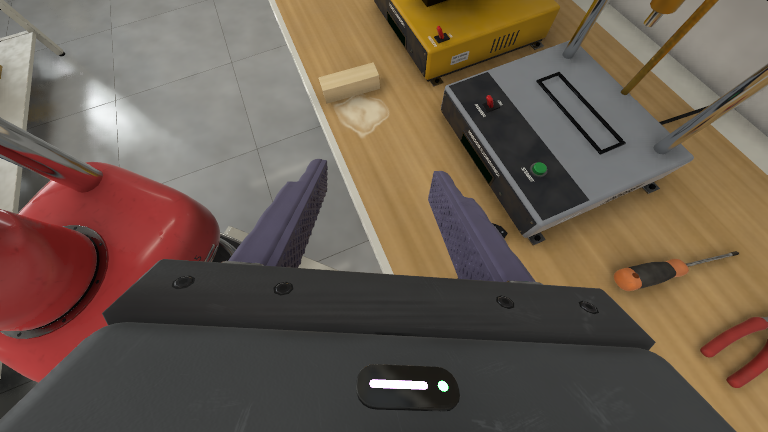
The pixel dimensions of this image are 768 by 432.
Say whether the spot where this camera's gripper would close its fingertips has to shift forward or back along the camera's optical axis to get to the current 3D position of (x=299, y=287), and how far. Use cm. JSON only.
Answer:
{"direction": "back", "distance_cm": 13.5}

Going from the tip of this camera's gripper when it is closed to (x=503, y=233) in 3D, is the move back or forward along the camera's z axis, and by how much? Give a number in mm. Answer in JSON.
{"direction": "forward", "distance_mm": 259}

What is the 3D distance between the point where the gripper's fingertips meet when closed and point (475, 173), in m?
0.359

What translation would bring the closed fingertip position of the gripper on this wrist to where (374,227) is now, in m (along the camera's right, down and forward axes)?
(-0.013, 0.046, 0.280)

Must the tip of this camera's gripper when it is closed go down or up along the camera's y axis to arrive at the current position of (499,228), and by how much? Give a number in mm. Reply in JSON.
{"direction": "down", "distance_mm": 47}

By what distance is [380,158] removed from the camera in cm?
53.9

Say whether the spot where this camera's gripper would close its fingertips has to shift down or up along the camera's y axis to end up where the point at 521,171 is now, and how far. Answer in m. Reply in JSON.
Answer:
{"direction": "up", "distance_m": 0.043}

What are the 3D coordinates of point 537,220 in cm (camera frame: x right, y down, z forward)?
(22.3, 0.7, 40.7)

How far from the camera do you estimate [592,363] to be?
61 mm

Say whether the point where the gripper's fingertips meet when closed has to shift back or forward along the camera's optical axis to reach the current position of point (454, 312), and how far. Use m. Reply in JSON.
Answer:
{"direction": "back", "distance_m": 0.136}

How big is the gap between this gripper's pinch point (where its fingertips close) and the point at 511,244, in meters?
0.342

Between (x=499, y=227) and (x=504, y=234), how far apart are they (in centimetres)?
1.4

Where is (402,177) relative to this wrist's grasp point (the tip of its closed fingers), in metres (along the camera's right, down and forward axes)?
(0.038, -0.046, 0.315)

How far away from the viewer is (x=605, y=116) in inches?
18.37

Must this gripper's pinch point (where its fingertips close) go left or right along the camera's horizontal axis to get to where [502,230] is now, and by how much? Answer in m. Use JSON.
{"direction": "right", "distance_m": 0.201}

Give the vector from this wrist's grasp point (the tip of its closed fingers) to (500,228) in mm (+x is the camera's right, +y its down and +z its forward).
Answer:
(198, 47, 262)

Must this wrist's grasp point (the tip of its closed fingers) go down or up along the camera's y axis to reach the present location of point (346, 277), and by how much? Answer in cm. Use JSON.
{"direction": "down", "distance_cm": 4.3}

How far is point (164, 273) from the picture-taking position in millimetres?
71
